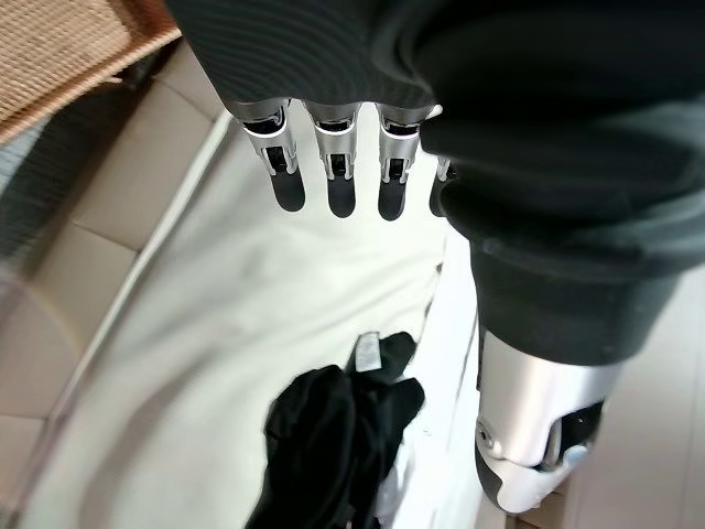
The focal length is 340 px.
Comparing pixel 33,204 and pixel 41,87, the smaller distance from the camera belongs to pixel 41,87.
Of pixel 430,234 and pixel 30,325, the more remote from the camera is pixel 430,234.
The estimated depth of pixel 229,191 from the camera is 18.1in.
Looking at pixel 398,130 and pixel 73,391, the camera sits closer to pixel 398,130.
The distance from pixel 398,130 to pixel 430,234 is 21.9in.
